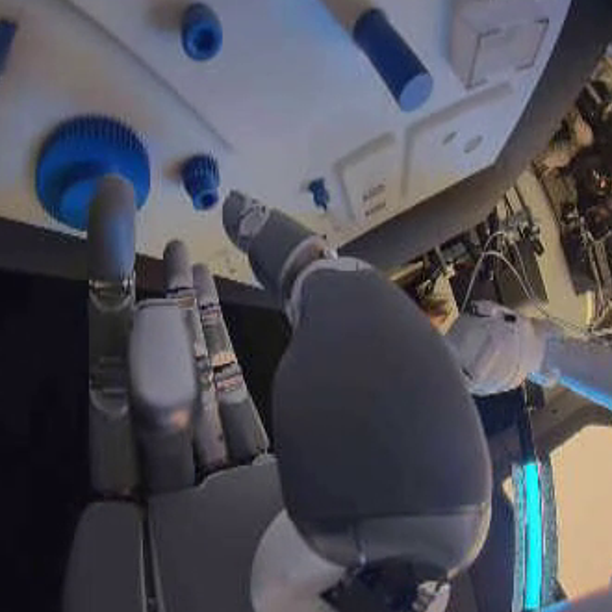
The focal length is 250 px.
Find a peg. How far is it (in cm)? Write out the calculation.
Pixel: (199, 178)
Edges: (185, 190), (218, 173)
Span in the image = sqrt((218 - 185)**2 + (190 - 173)**2) = 37 px
Physical span ~ 2.1 cm
Depth = focal length * physical span / span in the image = 250 * 2.1 / 37 = 14.2 cm
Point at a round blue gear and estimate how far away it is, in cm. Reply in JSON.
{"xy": [93, 167], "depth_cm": 9.1}
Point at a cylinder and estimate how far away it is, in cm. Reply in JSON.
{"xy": [394, 58], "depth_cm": 7.1}
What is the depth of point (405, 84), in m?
0.071
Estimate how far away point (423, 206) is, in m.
0.319
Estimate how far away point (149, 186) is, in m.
0.123
